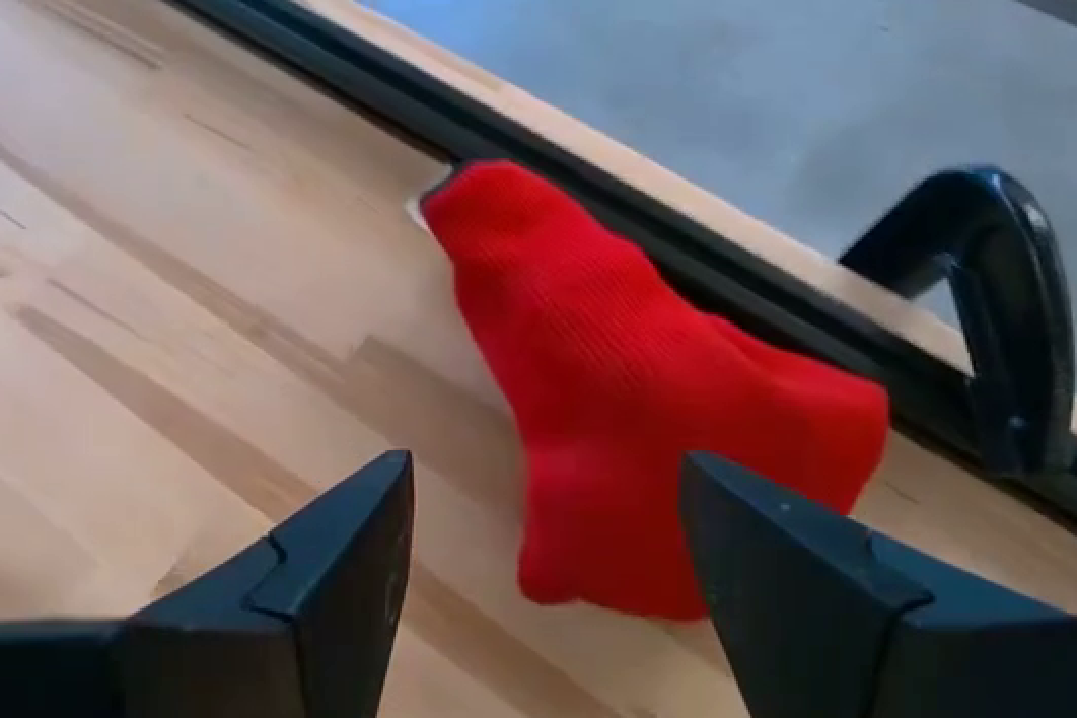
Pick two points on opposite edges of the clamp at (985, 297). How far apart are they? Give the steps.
Real span ≈ 8.6 cm
Edge pixels: (910, 191), (1072, 420)
Apparent span = sqrt((1072 - 910)^2 + (420 - 191)^2) = 281 px
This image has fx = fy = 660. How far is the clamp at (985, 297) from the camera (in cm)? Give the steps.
Depth = focal length * real span / apparent span = 660 * 8.6 / 281 = 20.2 cm
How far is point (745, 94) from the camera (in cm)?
111.3
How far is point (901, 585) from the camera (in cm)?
6.2
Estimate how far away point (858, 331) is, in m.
0.212
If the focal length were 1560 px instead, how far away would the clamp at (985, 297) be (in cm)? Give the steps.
Depth = focal length * real span / apparent span = 1560 * 8.6 / 281 = 47.7 cm
